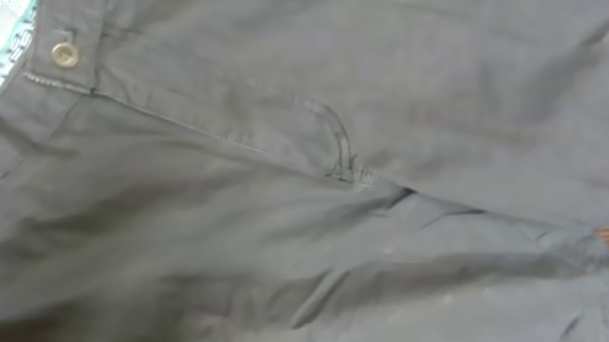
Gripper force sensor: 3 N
**Checking: how far is the waistband at (13,84) from my camera right now? Roughly is fine.**
about 27 cm

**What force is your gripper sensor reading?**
3 N

**Is the spot at (348,309) set back farther from the camera than the spot at (63,138)? Answer yes or no.**
yes

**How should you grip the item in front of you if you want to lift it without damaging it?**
Pinch it gently, without yanking

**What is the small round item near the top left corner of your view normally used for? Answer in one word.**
Fastening

**what is distance of the spot at (384,154) to the camera
Roughly is fine.**
about 33 cm

**How far off is the spot at (507,173) from whoever took this picture? Roughly is fine.**
about 35 cm

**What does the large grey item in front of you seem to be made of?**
Woven fabric

